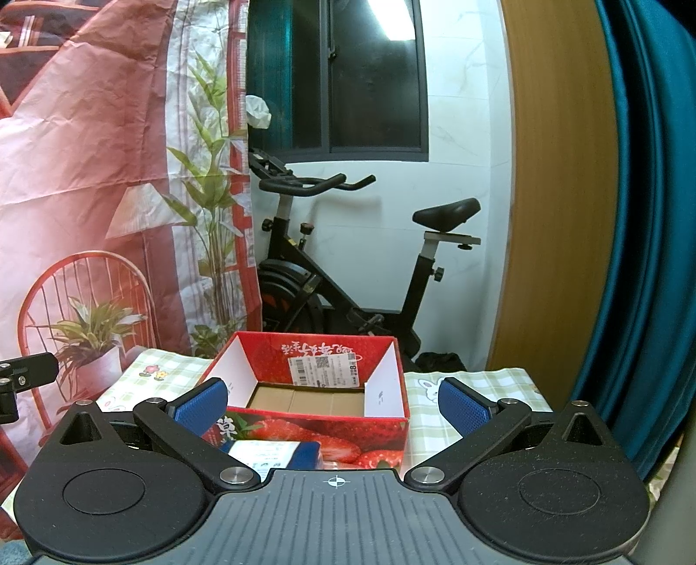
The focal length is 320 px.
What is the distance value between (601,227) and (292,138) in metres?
1.49

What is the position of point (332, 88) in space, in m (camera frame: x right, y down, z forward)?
(-0.003, -1.085, 1.376)

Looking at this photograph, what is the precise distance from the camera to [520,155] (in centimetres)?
62.0

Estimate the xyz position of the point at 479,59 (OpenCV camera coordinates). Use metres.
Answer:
(0.617, -1.033, 0.975)

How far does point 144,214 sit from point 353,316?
2.355 feet

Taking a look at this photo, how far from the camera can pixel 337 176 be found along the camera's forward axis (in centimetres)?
93.1

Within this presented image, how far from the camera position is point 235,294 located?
3.755 ft

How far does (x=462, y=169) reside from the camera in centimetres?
120.6

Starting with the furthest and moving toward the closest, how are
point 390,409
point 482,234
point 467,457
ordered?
point 482,234 > point 390,409 > point 467,457

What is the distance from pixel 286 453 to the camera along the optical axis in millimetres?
361

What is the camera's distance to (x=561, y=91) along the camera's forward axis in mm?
511

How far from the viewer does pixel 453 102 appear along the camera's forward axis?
3.636 ft

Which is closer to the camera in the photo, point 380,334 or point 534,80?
point 534,80

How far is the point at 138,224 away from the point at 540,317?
1.07m

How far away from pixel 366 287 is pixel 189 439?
146.8 cm

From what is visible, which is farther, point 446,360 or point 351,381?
point 446,360

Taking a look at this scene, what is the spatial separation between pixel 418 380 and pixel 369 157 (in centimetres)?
107.2

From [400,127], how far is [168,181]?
1.08 m

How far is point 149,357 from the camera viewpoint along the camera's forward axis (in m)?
0.74

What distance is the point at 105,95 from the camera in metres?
0.50

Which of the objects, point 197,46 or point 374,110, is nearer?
point 197,46

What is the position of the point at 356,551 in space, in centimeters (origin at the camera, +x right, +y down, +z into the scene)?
(0.3, 3.8, 3.9)

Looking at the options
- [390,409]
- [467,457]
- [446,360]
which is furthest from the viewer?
[446,360]
